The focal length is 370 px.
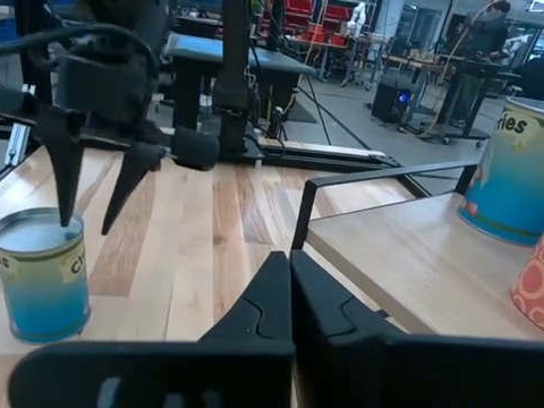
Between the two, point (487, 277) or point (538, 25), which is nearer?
point (487, 277)

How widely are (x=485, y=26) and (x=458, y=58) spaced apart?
409mm

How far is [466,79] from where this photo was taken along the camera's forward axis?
158.57 inches

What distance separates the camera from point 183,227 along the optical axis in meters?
0.500

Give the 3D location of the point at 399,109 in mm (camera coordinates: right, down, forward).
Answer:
(1403, -1046, 4198)

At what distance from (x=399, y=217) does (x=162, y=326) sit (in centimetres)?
23.2

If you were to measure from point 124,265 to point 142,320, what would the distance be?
0.088 metres

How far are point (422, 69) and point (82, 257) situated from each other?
4.524 meters

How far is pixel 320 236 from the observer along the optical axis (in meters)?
0.252

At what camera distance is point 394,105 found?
13.805ft

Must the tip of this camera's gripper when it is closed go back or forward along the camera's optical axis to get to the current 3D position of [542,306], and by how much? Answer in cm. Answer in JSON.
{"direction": "forward", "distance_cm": 9.3}

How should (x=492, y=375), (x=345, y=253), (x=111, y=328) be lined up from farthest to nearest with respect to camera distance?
(x=111, y=328), (x=345, y=253), (x=492, y=375)

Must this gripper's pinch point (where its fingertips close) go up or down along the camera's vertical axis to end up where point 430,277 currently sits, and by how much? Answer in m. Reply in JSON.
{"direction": "down", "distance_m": 0.025}

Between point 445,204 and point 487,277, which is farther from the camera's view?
point 445,204

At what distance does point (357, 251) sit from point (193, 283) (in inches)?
8.66

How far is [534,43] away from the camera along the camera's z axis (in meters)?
4.181

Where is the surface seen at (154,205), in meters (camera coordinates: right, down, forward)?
(-0.174, 0.003, 0.538)

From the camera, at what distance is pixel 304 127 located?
11.597ft

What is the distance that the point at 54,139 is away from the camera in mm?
270

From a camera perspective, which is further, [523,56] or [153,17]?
[523,56]

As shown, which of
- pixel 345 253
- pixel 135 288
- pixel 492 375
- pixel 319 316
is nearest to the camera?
pixel 492 375

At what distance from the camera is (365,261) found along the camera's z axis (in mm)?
235

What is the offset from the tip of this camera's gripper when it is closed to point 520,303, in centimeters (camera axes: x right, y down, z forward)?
(13.6, 3.6, 10.5)

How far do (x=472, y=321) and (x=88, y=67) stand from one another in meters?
0.285

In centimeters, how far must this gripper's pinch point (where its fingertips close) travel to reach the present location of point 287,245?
39.5

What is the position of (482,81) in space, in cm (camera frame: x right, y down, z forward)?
(220.1, -129.2, 402.3)

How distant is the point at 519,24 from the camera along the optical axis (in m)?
4.119
